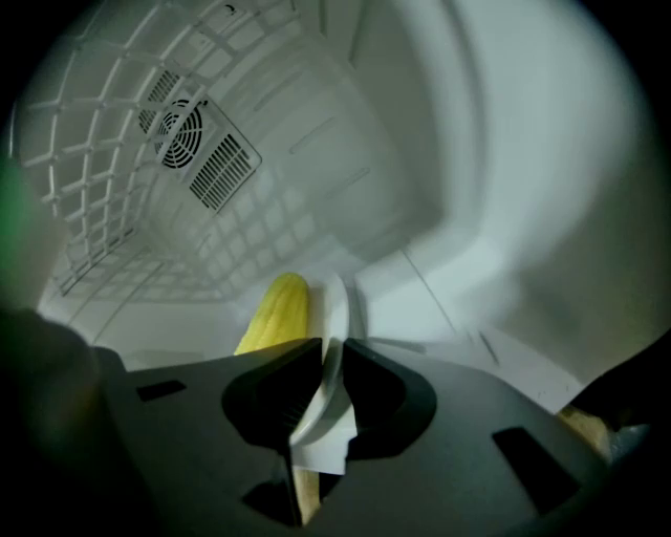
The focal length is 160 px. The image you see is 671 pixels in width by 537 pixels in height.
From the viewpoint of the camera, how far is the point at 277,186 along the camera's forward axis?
15.9cm

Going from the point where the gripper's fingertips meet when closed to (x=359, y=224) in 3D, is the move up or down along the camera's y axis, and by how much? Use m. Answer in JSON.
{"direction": "up", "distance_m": 0.102}

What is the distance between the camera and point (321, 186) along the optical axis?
159 millimetres

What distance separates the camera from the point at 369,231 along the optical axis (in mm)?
183

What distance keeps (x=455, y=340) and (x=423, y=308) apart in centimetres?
3.3

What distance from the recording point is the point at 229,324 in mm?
248

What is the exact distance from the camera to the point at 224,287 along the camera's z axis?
0.24 m

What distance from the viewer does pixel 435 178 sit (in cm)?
10.9

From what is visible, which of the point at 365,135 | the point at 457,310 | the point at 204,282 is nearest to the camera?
the point at 457,310

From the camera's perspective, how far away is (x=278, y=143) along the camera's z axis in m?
0.13

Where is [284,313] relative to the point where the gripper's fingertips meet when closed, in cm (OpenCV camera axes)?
(-3.6, -1.2, 2.5)

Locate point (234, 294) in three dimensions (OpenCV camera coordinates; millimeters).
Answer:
(-176, 50, 250)

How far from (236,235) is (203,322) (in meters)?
0.16

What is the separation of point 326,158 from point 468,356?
19.7 cm

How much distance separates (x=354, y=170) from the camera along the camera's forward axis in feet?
0.48

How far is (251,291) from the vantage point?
244 mm

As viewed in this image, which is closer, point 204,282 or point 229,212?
point 229,212

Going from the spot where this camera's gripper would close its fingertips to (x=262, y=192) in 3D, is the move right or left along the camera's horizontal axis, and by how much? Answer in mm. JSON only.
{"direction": "left", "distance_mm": 74}

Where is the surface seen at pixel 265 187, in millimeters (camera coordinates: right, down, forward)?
(-77, -88, 159)

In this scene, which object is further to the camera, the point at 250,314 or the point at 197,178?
the point at 250,314

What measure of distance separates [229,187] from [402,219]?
20.2 cm

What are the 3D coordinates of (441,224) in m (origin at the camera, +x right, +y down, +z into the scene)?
(0.105, -0.040, 0.134)

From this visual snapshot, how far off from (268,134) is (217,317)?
28.8 centimetres

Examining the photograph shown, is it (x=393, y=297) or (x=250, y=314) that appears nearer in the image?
(x=393, y=297)

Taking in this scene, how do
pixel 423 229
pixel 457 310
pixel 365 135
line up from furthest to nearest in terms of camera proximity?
pixel 423 229, pixel 365 135, pixel 457 310

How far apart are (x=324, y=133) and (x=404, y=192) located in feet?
0.33

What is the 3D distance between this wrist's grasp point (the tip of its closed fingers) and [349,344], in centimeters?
2.1
